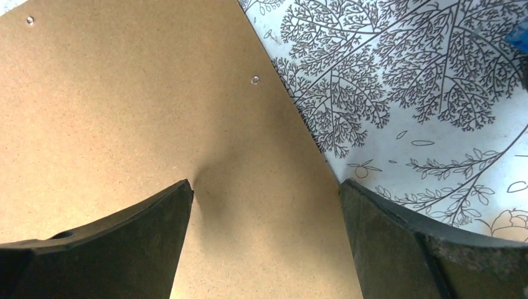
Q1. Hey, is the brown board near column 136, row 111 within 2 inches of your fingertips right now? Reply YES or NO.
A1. NO

